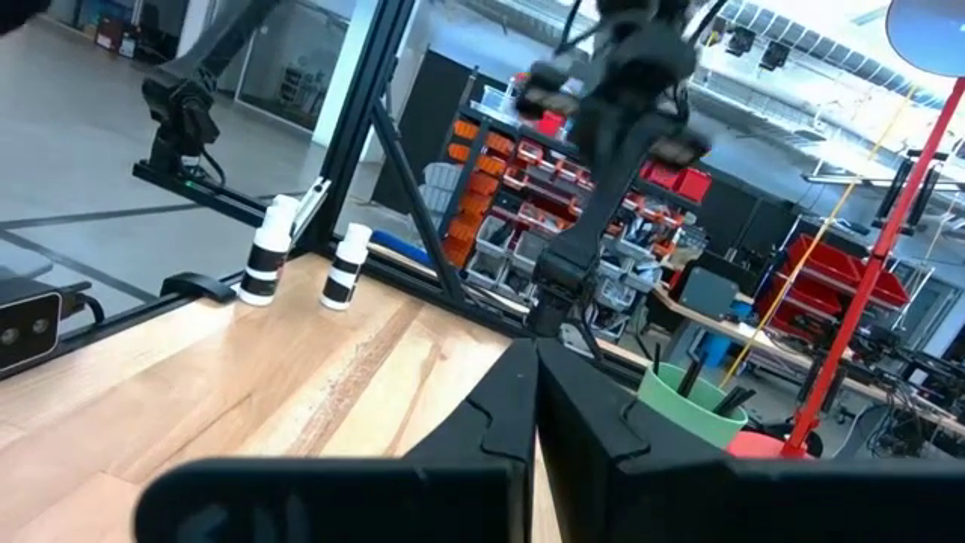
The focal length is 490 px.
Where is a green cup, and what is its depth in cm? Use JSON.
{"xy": [688, 412], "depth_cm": 37.3}
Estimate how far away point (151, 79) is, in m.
0.657
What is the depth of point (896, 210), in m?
0.488
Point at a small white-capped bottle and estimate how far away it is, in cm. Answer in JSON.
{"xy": [273, 236], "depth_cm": 47.6}
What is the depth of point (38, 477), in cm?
24.5
